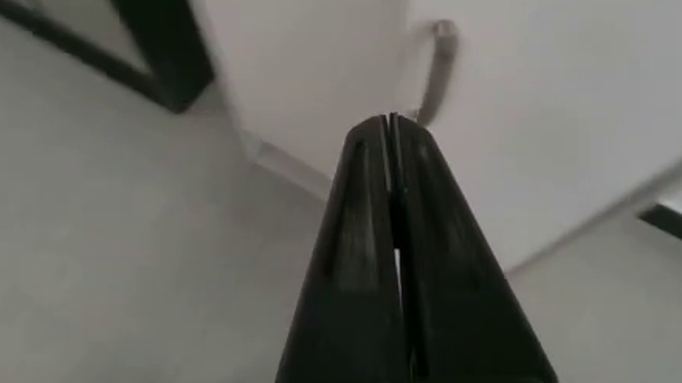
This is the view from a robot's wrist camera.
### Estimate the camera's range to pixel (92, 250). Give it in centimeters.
About 105.6 centimetres from the camera.

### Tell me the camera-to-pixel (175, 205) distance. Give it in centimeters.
Approximately 107.7 centimetres.

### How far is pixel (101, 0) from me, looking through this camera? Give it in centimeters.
The camera is 81.0 centimetres from pixel (101, 0).

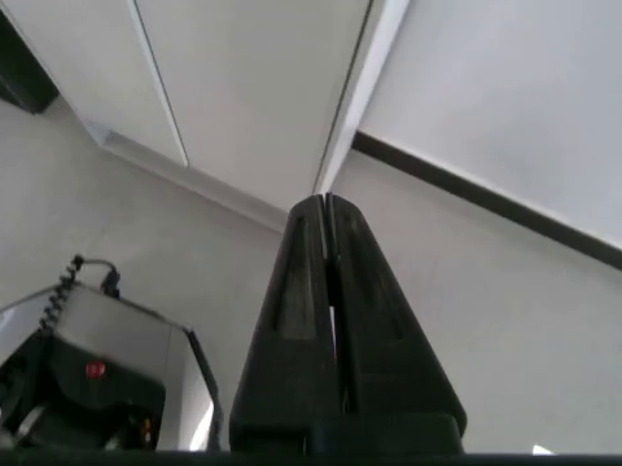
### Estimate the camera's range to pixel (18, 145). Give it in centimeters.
About 102.4 centimetres from the camera.

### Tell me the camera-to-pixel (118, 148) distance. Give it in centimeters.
Approximately 103.3 centimetres.

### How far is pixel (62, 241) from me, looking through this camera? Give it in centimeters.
The camera is 98.0 centimetres from pixel (62, 241).

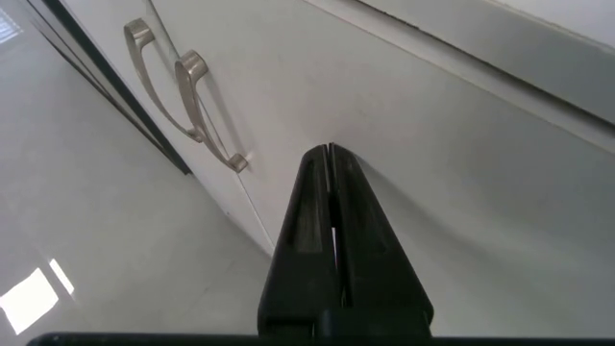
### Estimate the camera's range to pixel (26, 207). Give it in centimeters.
About 103.8 centimetres from the camera.

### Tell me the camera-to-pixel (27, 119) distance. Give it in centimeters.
Approximately 119.8 centimetres.

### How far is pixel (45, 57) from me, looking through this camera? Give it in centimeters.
The camera is 133.2 centimetres from pixel (45, 57).

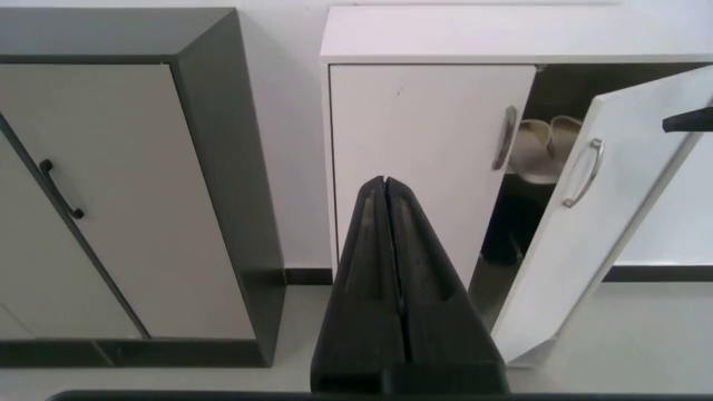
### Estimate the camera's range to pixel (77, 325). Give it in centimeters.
About 72.7 centimetres from the camera.

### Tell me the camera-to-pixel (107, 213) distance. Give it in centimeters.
Approximately 54.6 centimetres.

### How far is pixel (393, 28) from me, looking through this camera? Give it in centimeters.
The camera is 47.2 centimetres from pixel (393, 28).

